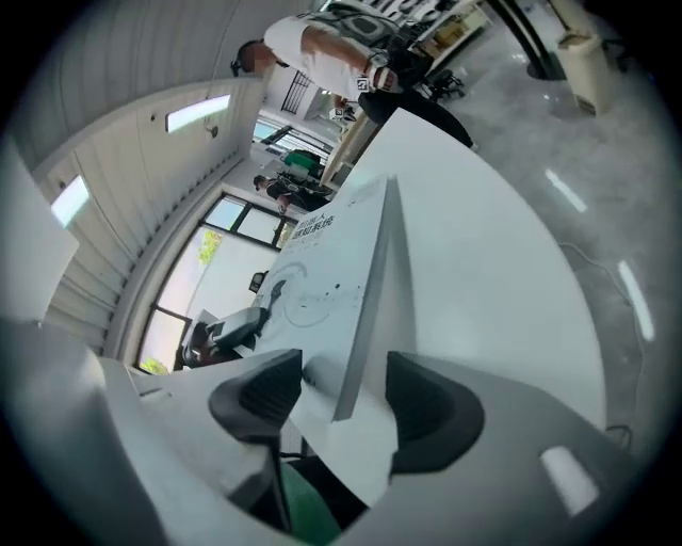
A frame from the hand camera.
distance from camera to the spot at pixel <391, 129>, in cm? Around 25.3 cm.
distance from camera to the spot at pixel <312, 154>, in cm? Around 389.3 cm.
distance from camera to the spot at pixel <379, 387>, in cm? Around 11.6 cm.
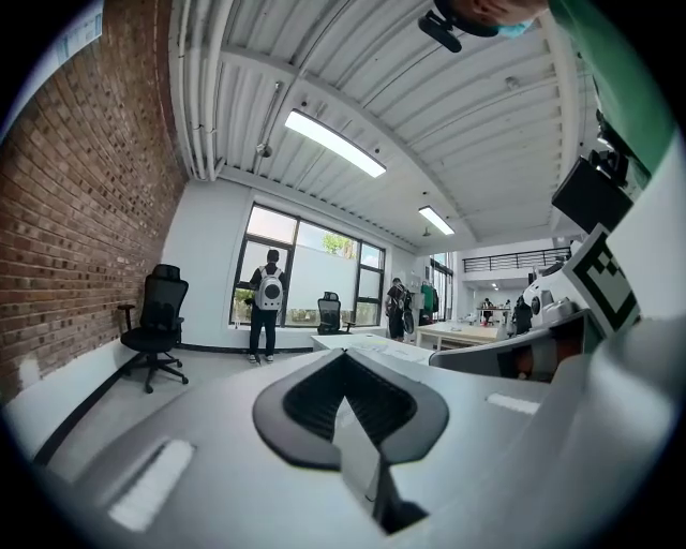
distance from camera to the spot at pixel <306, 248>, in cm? Around 319.7 cm.
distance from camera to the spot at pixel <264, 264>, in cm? Around 271.7 cm.
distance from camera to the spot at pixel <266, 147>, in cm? Around 138.5 cm.
